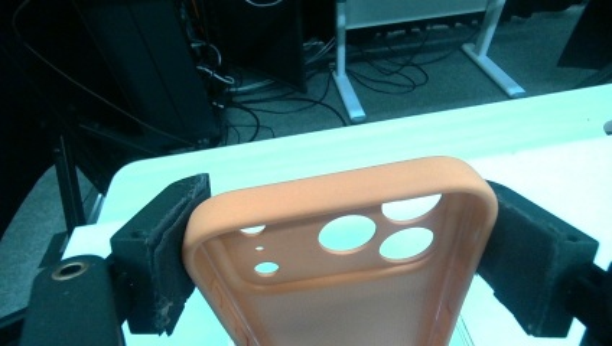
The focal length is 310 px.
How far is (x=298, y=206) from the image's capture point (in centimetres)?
6.9

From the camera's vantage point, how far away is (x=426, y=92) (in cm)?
146.2

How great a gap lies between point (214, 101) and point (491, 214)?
4.394 ft

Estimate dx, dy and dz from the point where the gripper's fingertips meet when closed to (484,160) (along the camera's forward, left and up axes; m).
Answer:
(0.175, -0.155, 0.019)

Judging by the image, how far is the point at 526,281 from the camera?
2.78 inches

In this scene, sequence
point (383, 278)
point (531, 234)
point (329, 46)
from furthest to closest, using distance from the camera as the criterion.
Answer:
point (329, 46), point (383, 278), point (531, 234)

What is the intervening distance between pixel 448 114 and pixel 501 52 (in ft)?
5.39

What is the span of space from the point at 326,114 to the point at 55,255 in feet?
3.83

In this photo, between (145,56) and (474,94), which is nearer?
(145,56)

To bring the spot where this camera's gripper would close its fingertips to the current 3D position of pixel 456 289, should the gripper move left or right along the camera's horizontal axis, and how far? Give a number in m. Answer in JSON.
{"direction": "right", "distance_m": 0.035}

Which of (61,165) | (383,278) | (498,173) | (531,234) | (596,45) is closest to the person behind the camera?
(531,234)

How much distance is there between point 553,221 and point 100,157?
130.8 centimetres

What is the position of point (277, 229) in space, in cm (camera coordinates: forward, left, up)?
(8.1, 0.7, -1.5)

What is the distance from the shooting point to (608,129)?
1.082 ft

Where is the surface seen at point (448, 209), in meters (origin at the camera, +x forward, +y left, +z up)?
(0.082, -0.037, -0.010)

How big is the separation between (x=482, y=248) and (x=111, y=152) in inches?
51.72

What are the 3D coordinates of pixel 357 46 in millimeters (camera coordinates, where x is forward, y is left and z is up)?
(1790, -293, 725)

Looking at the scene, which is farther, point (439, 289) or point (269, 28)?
point (269, 28)

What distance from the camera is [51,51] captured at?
35.31 inches

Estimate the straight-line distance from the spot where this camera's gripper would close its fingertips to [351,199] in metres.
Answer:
0.05

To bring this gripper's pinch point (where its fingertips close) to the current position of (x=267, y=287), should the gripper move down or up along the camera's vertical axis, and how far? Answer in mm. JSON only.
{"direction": "down", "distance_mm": 27}

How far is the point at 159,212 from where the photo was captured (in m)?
0.07

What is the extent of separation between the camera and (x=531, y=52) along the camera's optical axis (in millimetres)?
1624

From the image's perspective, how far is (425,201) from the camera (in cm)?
26.8

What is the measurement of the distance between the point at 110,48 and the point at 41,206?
0.73m

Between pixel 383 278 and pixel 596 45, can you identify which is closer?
pixel 383 278

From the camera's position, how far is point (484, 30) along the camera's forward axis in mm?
1500
